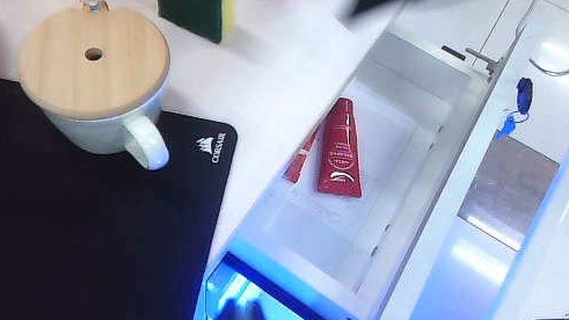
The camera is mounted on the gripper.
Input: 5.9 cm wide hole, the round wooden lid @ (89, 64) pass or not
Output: nope
